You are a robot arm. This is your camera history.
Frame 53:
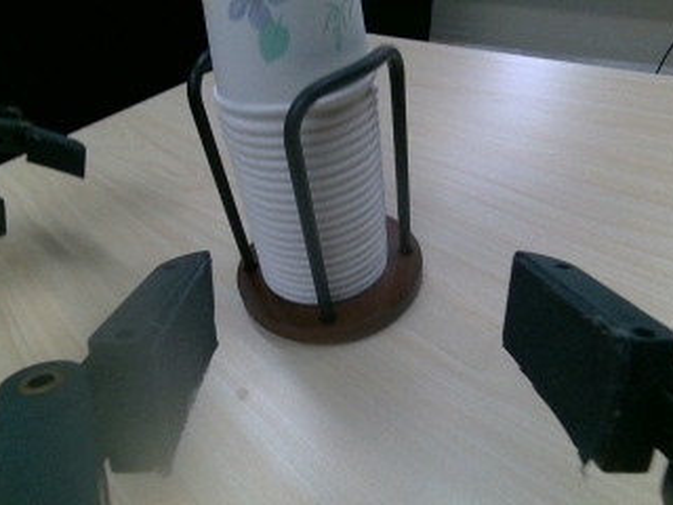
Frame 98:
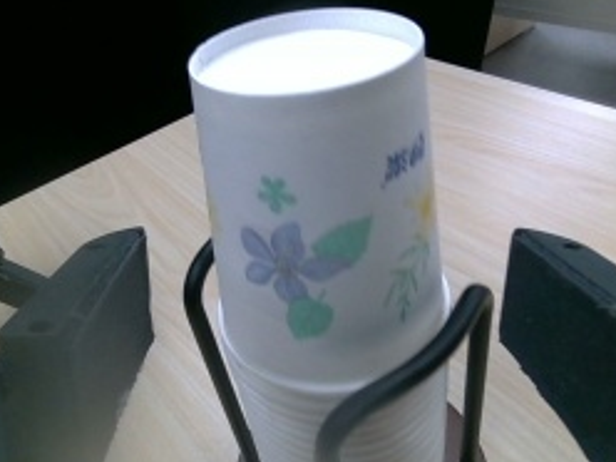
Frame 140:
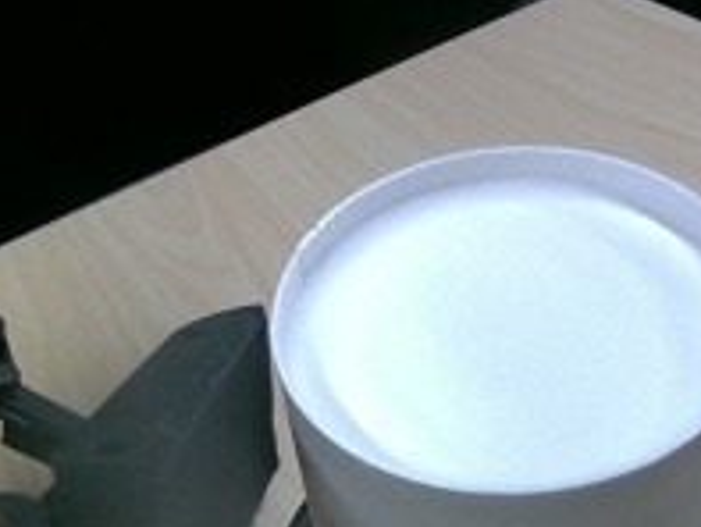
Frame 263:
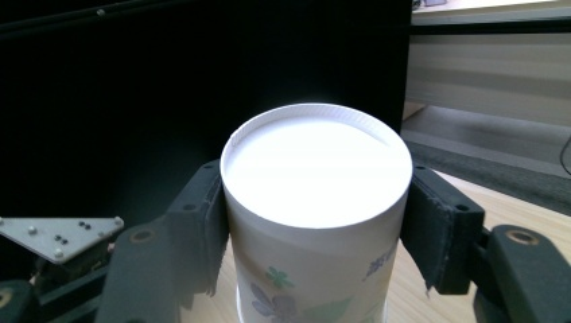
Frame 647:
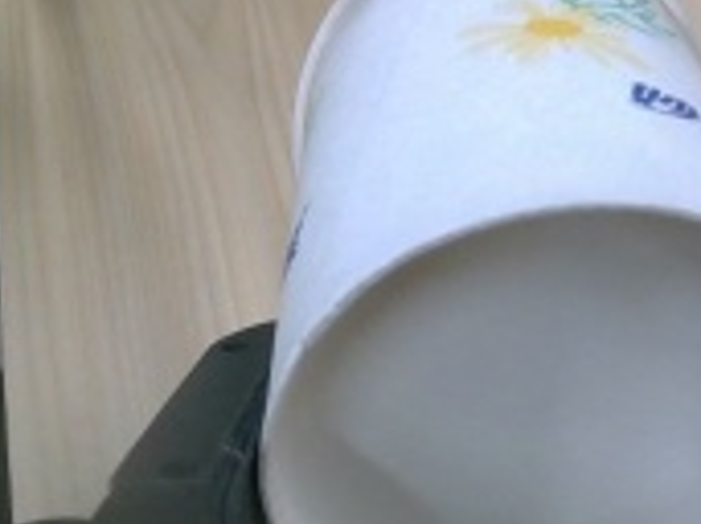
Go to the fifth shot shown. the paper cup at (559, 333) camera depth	61 mm.
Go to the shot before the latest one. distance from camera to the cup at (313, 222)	69 mm.
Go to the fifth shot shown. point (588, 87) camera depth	69 mm.
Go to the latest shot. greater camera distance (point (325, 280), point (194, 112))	Point (194, 112).
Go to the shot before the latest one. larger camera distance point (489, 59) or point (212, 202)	Point (489, 59).
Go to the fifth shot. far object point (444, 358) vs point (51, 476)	Point (51, 476).
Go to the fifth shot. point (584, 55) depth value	75 mm.
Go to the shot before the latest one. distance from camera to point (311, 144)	91 mm.
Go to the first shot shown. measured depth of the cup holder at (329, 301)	220 mm.
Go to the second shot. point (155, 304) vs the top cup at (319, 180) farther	Point (155, 304).
